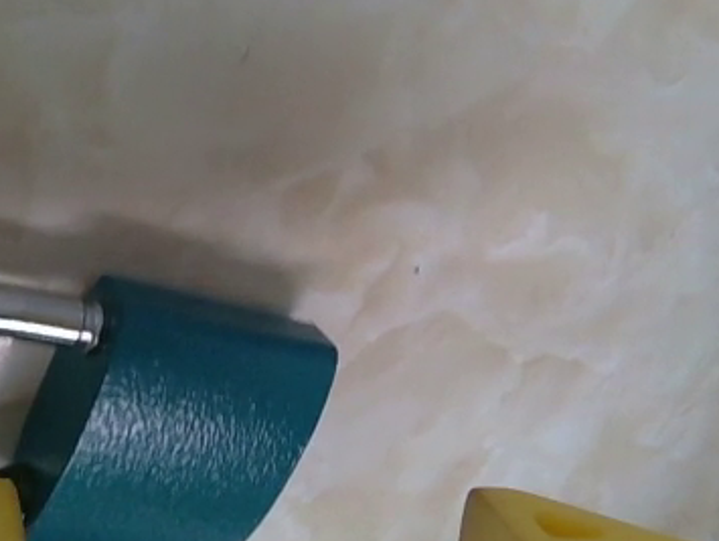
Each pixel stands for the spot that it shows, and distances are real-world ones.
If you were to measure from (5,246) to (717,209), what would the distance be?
0.140 meters

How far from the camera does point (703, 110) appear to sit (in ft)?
0.504

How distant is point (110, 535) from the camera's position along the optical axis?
0.100m

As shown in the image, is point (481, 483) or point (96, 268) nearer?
point (96, 268)

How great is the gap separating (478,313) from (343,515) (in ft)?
0.147

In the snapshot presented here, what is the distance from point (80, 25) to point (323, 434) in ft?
0.262

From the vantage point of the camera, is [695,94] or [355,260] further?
[695,94]

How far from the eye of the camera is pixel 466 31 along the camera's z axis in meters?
0.114

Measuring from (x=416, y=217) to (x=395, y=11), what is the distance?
3.3 cm

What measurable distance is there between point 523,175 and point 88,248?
7.2 cm

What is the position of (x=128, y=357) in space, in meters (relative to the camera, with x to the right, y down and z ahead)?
(-0.027, 0.010, 0.091)

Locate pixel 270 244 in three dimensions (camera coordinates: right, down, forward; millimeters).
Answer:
(-13, -4, 112)

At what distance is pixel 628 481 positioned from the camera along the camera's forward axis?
0.673ft

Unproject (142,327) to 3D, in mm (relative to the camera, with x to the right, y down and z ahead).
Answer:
(-26, 7, 92)

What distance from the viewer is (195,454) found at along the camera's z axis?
0.329 ft

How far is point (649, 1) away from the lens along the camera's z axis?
132 mm

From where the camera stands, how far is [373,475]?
14.9 centimetres

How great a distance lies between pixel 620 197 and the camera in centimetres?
15.2

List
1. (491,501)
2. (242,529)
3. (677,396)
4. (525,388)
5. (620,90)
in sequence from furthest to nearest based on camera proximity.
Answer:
(677,396) > (525,388) > (620,90) > (242,529) > (491,501)

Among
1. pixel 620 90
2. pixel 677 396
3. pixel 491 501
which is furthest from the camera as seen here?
pixel 677 396

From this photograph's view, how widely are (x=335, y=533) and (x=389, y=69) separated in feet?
0.285

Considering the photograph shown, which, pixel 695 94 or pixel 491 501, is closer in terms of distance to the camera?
pixel 491 501

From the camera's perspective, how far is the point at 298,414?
0.109m
